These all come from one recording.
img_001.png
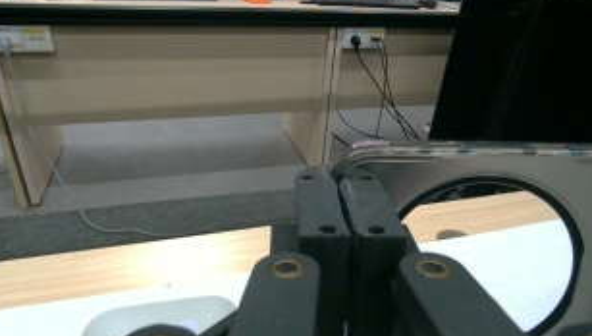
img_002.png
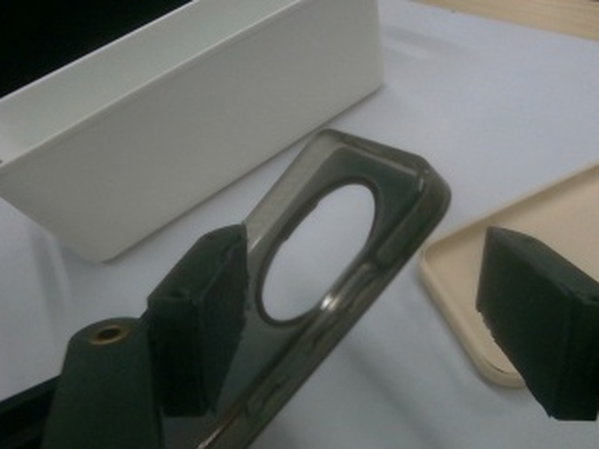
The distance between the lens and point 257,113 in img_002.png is 0.3m.
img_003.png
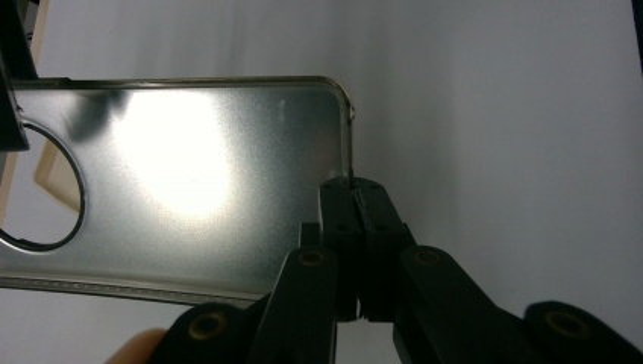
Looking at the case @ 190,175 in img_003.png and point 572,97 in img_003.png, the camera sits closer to the case @ 190,175 in img_003.png.
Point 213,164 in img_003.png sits 0.1m from the camera.
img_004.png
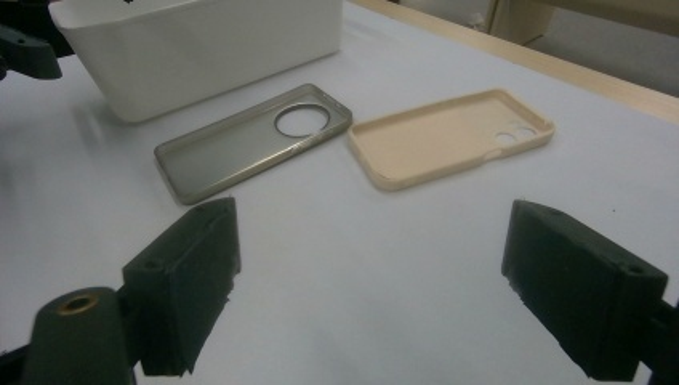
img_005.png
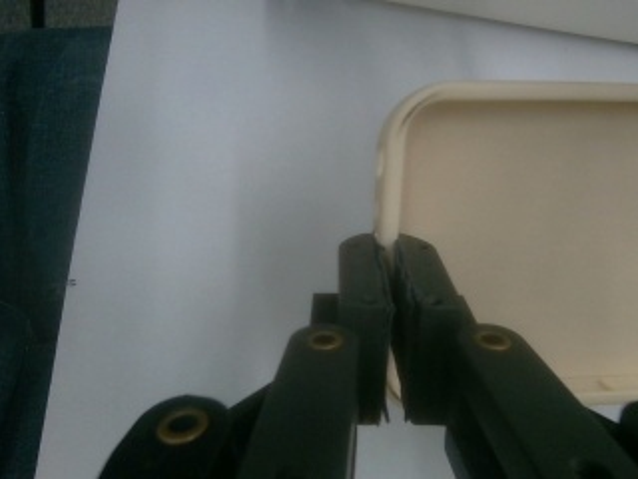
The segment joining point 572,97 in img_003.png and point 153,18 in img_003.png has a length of 0.3m.
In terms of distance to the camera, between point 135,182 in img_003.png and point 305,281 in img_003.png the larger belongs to point 135,182 in img_003.png.
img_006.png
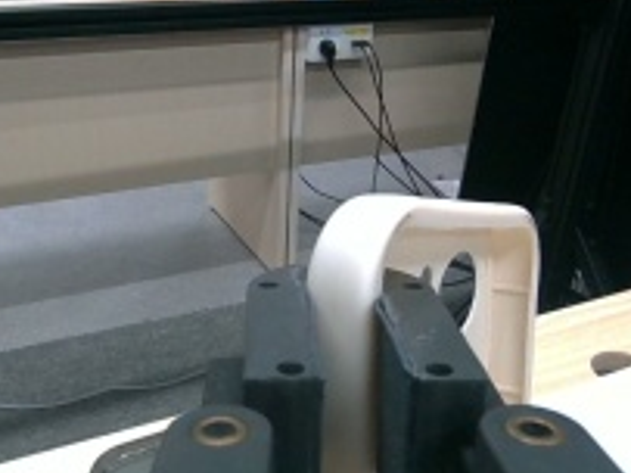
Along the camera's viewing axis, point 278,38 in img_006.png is 1.6m out.
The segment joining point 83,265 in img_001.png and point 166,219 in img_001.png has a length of 1.2m.
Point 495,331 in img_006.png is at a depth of 0.2m.
